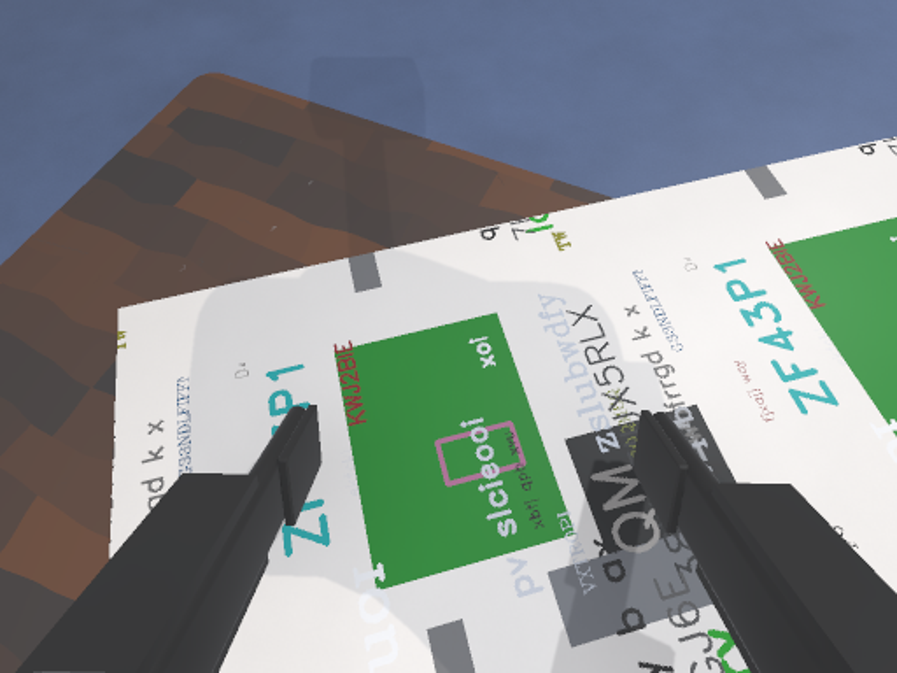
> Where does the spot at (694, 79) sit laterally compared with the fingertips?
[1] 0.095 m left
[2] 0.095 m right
[2]
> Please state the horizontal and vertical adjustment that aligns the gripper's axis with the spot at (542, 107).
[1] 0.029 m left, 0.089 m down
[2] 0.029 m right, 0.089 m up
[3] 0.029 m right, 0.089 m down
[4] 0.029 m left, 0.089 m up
[2]
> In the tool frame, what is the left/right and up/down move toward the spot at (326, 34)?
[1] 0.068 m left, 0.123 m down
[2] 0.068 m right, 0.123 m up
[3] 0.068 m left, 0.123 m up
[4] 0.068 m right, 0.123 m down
[3]
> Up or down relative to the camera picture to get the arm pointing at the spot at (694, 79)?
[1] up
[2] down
[1]
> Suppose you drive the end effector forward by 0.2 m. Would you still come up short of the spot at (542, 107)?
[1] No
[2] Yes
[1]
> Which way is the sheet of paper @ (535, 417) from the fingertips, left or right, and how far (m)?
0.018 m right
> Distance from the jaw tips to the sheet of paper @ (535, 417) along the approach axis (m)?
0.013 m
